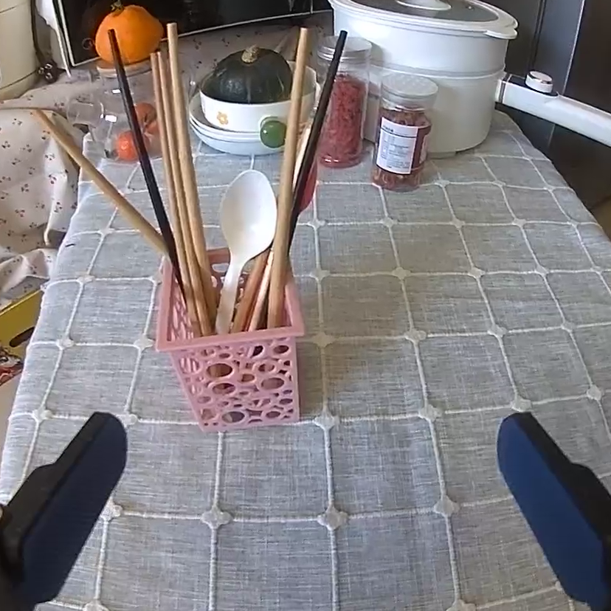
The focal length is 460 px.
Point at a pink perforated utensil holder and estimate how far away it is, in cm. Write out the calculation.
Position in the image: (237, 381)
Edges: (156, 345), (296, 352)
Apparent span = √((296 - 156)² + (352 - 345)²) = 140 px
True span ≈ 7.4 cm
Distance = focal length × true span / apparent span = 460 × 7.4 / 140 = 24.3 cm
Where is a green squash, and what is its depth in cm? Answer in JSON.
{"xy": [254, 74], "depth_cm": 48.1}
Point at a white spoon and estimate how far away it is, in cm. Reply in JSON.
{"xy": [249, 204], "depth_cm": 24.9}
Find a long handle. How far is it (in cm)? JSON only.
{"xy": [151, 234], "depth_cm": 24.9}
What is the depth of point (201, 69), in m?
0.614
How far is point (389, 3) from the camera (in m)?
0.452
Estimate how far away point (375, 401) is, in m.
0.309
